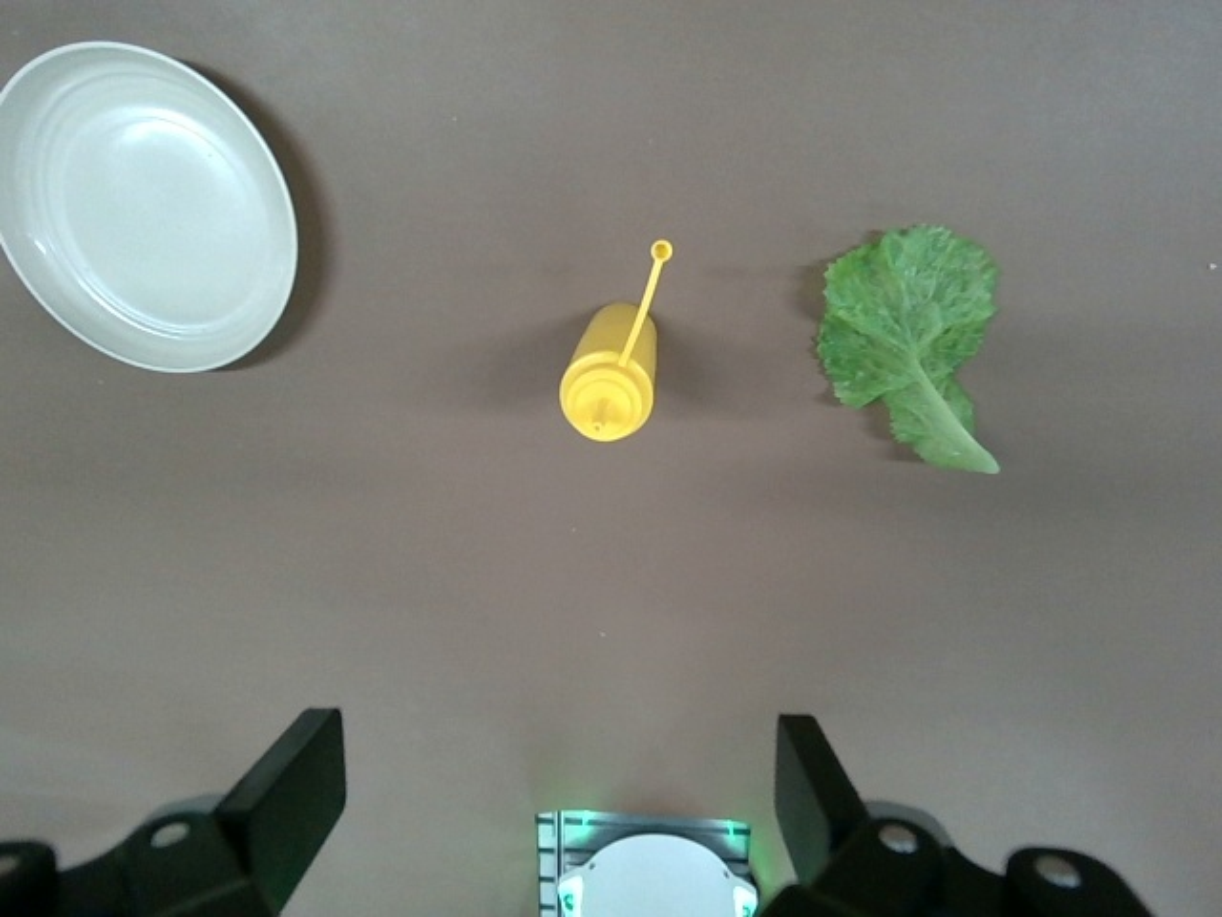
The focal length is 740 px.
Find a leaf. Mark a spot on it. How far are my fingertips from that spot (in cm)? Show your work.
Where the fingertips would meet: pixel (567, 731), depth ≈ 16.4 cm
Leaf: pixel (909, 295), depth ≈ 46.3 cm
Forward = object depth − fingertip depth = 46.3 − 16.4 = 29.9 cm
Right of the fingertips ≈ 19.6 cm
Down from the fingertips ≈ -16.5 cm
Straight-line distance = √(forward² + right² + down²) = √(29.9² + 19.6² + (-16.5)²) = 39.4 cm
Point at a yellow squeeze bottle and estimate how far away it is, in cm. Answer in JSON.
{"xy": [608, 377], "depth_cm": 35.9}
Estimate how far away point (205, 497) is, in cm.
56.8
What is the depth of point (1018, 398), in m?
0.50
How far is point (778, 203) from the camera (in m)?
0.46
